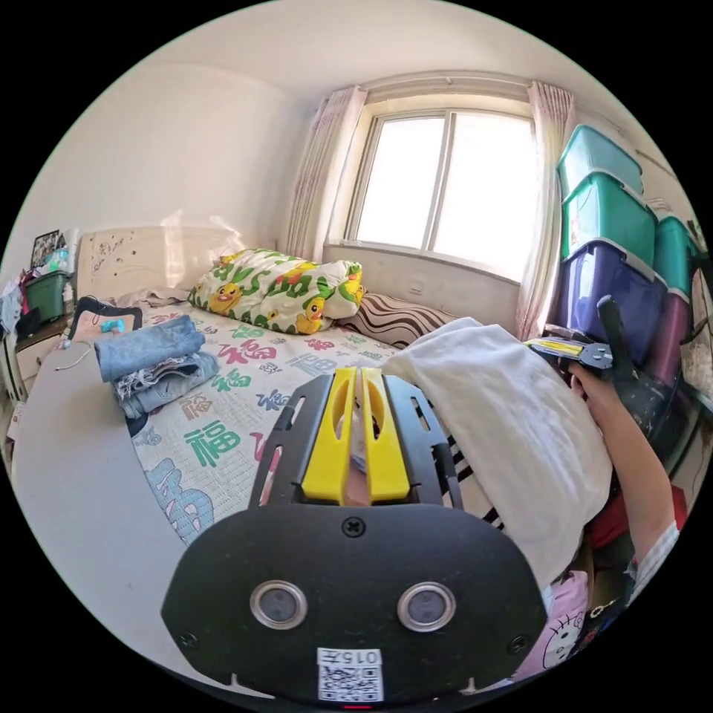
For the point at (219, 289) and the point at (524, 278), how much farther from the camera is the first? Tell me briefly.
About 172 mm further away.
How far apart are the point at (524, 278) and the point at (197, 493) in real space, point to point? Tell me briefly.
1839 mm or so.
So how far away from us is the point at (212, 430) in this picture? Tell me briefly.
Roughly 427 mm.
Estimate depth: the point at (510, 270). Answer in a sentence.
I'd say 1323 mm.
